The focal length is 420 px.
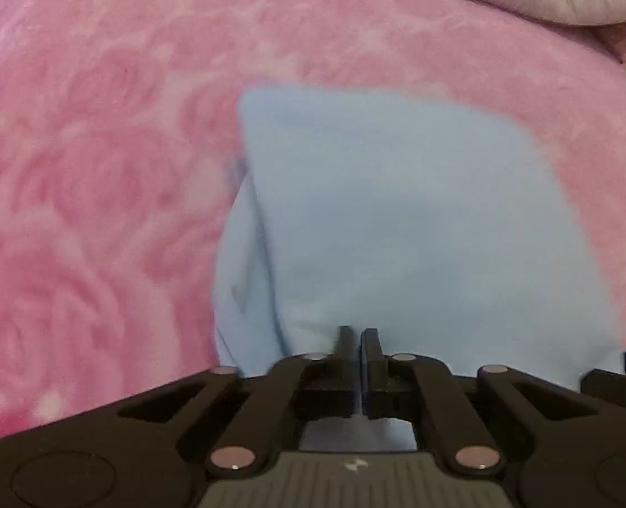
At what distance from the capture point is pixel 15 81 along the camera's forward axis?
0.953 ft

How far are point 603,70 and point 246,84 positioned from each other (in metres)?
0.70

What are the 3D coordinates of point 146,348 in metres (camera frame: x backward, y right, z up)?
(-0.182, -0.079, -0.044)

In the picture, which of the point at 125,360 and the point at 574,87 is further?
the point at 574,87

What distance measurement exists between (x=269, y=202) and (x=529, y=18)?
780 mm

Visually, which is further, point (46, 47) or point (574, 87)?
point (574, 87)

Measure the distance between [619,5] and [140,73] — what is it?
904 mm

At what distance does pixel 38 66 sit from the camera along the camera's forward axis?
1.012 ft

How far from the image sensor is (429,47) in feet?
1.51

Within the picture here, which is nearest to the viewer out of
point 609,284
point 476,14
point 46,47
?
point 609,284

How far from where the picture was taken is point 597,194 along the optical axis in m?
0.34

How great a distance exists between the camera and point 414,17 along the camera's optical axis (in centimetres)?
51.4

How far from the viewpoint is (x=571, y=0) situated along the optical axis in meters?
0.61

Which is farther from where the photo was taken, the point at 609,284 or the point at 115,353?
the point at 609,284

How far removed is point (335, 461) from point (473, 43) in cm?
59.3

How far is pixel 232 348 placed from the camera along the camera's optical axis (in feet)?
0.54

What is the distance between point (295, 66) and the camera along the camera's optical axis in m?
0.37

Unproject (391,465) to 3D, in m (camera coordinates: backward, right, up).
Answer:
(-0.061, 0.012, -0.034)

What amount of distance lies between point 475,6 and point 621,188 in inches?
17.94

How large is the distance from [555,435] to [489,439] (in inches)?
0.48

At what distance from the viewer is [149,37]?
0.36 m

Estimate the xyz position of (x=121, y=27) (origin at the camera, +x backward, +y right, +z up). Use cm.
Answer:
(-36.9, -21.3, 23.9)

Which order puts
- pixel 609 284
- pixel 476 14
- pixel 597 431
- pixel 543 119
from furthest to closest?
pixel 476 14 → pixel 543 119 → pixel 609 284 → pixel 597 431
